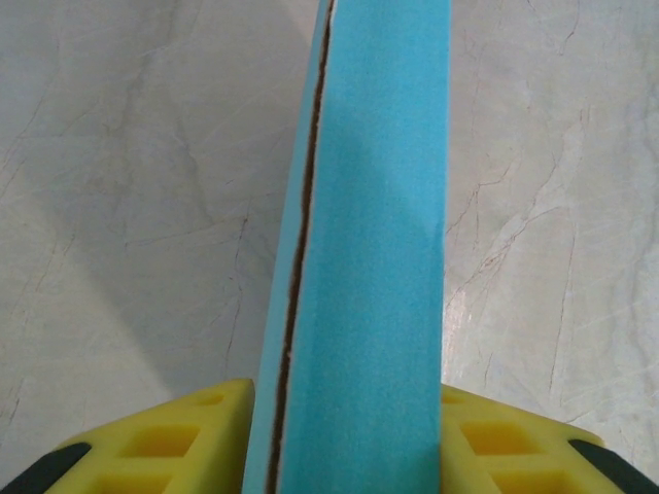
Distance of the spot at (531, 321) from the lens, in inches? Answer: Maybe 8.9 in.
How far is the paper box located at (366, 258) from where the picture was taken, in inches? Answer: The camera is 2.6 in from the paper box located at (366, 258).
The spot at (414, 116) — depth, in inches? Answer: Estimated at 2.9 in.
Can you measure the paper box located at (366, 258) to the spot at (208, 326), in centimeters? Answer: Somewhere around 14.2 cm.
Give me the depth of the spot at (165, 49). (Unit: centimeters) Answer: 22.9 cm from the camera.
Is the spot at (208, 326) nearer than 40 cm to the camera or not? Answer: yes
